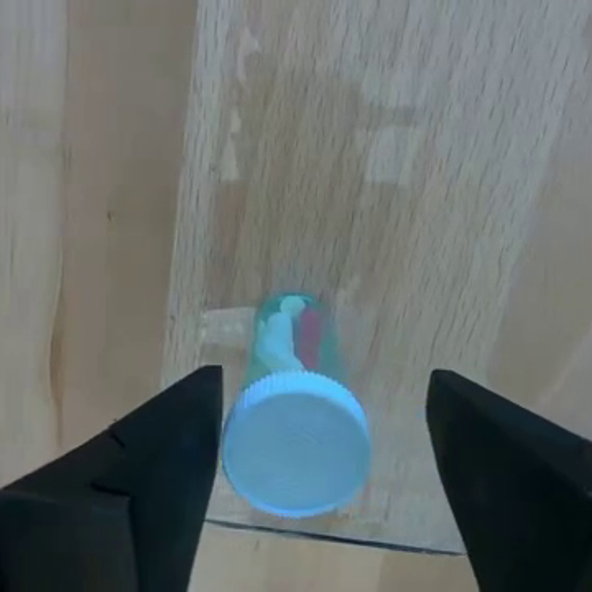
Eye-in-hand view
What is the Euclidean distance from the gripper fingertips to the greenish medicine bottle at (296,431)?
1.8 cm.
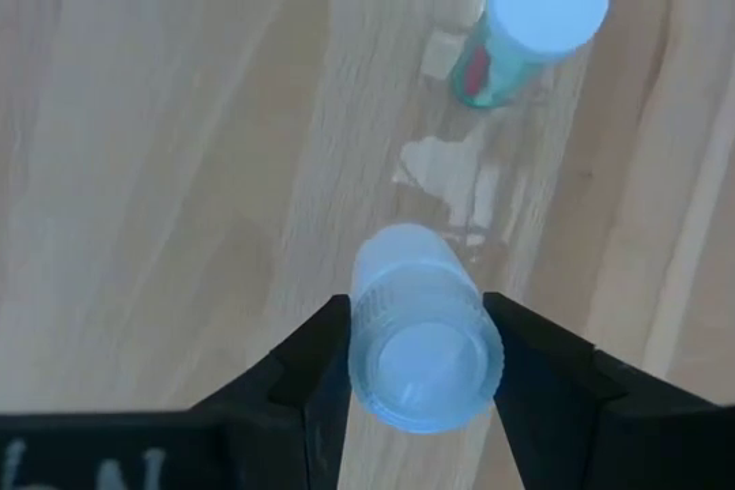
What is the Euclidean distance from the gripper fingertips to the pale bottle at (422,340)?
2.6 cm.
